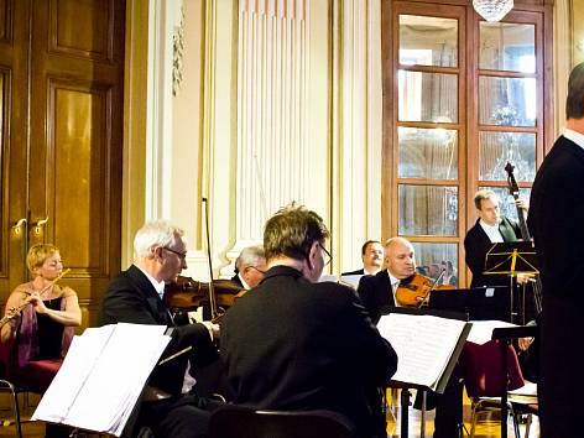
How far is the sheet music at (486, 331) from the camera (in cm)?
372.2
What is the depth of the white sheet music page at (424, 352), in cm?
332.6
